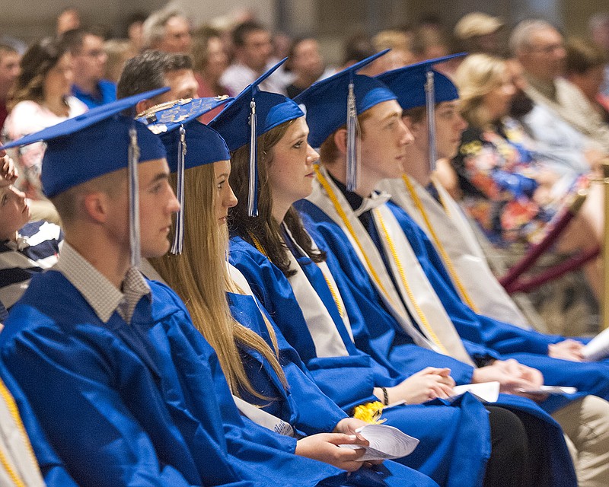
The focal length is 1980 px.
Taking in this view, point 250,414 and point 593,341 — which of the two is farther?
point 593,341

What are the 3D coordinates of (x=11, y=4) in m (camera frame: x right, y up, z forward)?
(-2.44, 1.99, 16.50)

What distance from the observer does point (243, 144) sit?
5.77 metres

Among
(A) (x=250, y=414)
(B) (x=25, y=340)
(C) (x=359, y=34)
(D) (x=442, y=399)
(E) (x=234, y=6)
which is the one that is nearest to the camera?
(B) (x=25, y=340)

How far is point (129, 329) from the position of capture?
13.2 feet

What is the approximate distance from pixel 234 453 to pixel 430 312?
2.77 metres

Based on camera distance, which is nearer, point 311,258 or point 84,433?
point 84,433

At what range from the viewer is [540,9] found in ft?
79.0

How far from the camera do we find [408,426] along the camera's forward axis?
567 cm

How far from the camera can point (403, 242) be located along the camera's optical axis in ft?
24.3

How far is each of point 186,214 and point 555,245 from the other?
624 cm

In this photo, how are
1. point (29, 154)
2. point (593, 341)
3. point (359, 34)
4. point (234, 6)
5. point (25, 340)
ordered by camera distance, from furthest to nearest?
point (234, 6)
point (359, 34)
point (29, 154)
point (593, 341)
point (25, 340)

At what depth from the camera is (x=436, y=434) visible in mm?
5660

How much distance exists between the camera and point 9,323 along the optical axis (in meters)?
3.81

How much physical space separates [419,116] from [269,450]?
3.76 m

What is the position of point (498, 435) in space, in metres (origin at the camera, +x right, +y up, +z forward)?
(0.57, -0.56, 5.77)

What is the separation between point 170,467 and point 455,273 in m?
4.23

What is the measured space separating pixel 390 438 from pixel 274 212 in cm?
120

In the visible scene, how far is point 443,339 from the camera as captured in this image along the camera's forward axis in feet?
23.4

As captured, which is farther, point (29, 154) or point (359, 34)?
point (359, 34)

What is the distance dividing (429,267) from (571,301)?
15.1ft

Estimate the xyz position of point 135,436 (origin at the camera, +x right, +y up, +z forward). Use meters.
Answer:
(-0.33, -0.37, 3.82)

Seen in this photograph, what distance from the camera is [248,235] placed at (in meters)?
5.82
